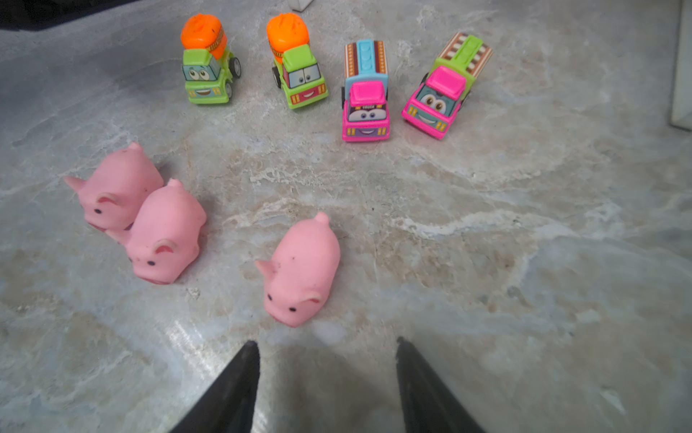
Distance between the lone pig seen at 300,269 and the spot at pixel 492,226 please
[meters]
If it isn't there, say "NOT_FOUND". 0.11 metres
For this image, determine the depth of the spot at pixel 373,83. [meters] 0.14 metres
